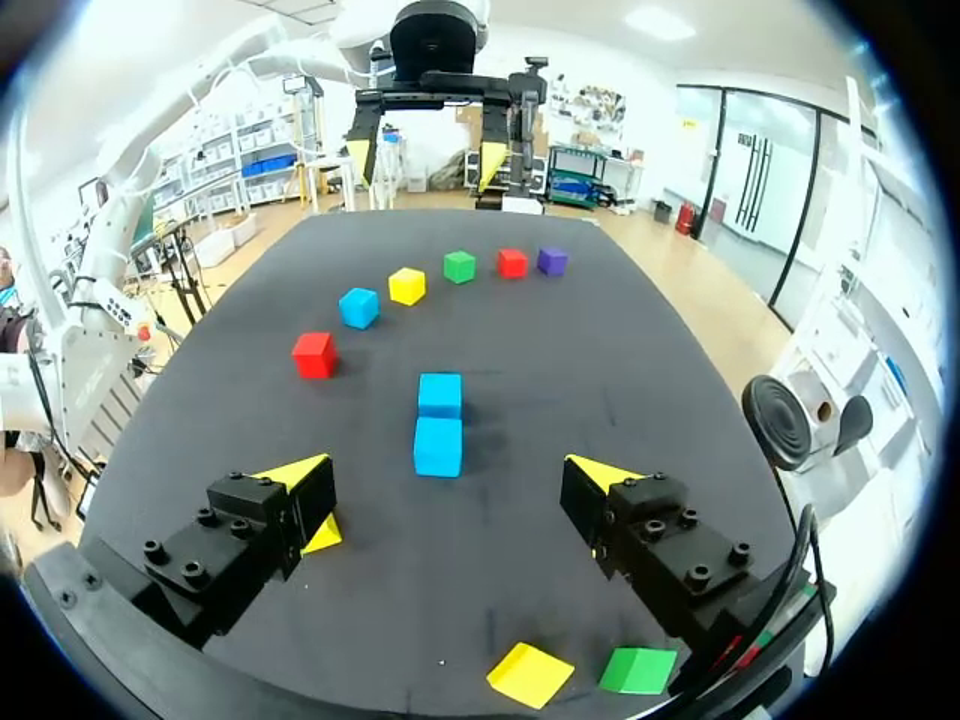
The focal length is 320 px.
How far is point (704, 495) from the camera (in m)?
0.18
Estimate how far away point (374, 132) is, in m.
0.20
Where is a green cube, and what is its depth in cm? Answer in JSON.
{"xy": [458, 263], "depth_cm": 38.8}
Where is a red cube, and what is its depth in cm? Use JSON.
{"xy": [315, 351], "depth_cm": 25.4}
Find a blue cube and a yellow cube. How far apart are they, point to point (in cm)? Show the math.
Blue cube: at (362, 303), depth: about 31.2 cm
Yellow cube: at (408, 284), depth: about 34.8 cm
Gap across the image: about 5.0 cm
Depth gap = 34.8 - 31.2 = 3.6 cm
Straight-line distance = sqrt(gap across the image^2 + depth gap^2) = sqrt(5.0^2 + 3.6^2) = 6.2 cm
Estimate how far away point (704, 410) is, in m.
0.25
